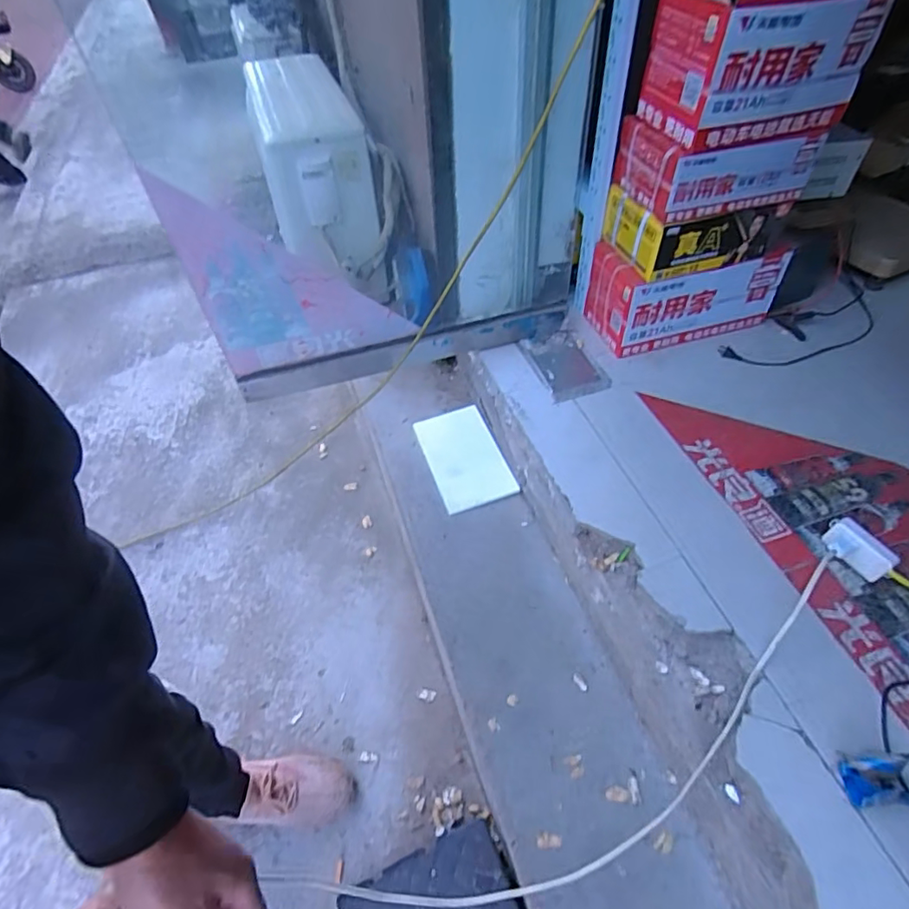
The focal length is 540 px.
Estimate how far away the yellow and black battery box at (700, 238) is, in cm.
118.6
